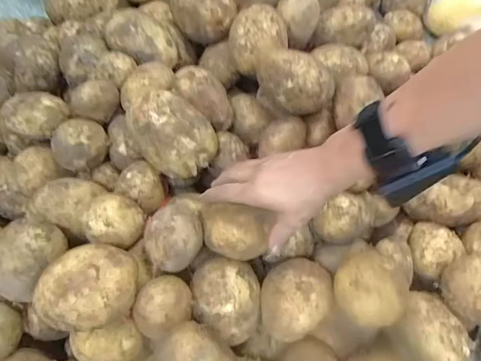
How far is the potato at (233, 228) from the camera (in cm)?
45.9
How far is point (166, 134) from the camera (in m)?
0.459
